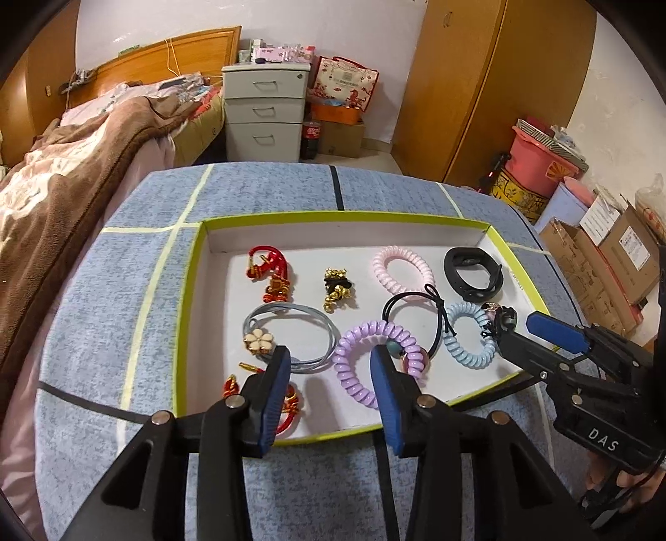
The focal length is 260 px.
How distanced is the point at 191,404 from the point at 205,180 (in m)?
0.25

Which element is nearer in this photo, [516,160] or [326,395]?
[326,395]

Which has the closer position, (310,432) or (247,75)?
(310,432)

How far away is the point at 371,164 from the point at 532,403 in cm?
156.3

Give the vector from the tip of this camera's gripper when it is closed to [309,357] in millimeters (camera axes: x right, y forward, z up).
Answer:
(-12, 22, -8)

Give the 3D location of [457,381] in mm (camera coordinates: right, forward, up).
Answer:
(89, 153, -66)

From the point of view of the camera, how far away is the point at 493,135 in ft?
2.43

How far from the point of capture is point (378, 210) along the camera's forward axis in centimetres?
25.8

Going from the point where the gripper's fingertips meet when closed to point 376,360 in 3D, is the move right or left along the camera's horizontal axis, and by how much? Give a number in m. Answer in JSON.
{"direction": "right", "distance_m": 0.020}

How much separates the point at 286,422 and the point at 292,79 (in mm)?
1230

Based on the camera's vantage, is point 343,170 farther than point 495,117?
No

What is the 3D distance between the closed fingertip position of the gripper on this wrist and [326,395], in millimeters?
30

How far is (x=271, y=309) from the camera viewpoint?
16.0 cm

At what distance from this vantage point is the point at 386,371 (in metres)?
0.10

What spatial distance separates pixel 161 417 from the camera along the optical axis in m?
0.06

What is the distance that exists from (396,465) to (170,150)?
0.89m

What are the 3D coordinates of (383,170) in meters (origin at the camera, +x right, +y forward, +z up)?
(0.329, 1.415, 0.701)

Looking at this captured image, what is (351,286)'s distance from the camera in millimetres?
184

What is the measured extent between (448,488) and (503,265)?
243 mm

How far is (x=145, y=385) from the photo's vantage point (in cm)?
12.0

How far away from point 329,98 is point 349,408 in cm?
154.1

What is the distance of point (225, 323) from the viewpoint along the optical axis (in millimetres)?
157

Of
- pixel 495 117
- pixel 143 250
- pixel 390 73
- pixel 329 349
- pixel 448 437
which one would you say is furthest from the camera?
pixel 390 73

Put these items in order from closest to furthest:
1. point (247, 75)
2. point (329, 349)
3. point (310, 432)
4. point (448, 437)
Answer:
point (448, 437), point (310, 432), point (329, 349), point (247, 75)

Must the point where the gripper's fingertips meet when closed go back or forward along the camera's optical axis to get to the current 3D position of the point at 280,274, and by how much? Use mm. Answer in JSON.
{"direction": "forward", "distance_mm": 44}

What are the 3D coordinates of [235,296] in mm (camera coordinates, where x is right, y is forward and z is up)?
(-65, 171, -7)

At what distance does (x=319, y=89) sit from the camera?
1.12 meters
